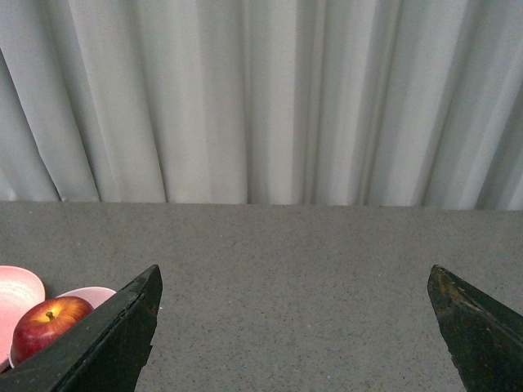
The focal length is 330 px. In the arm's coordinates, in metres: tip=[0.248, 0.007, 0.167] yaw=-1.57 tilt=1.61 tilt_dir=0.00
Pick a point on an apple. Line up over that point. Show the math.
Apple: at (46, 322)
Going straight down, the gripper lands: below the image
Offset right in the image ≈ -0.227 m
Offset up in the image ≈ 0.148 m
Image right, in the arm's axes = (cos(yaw), sin(yaw)) = (cos(-1.57), sin(-1.57)) = (0.001, -1.000)
Image up, in the arm's axes = (-sin(yaw), cos(yaw)) = (1.000, 0.001)
Move = offset right × image right + offset up × image up = -0.227 × (0.001, -1.000) + 0.148 × (1.000, 0.001) = (0.148, 0.227) m
Goal = tip + move = (0.248, 0.007) + (0.148, 0.227) = (0.396, 0.234) m
Length of the move = √(0.148² + 0.227²) = 0.271 m
Lined up already (within 0.02 m)? 0.271 ≥ 0.02, so no
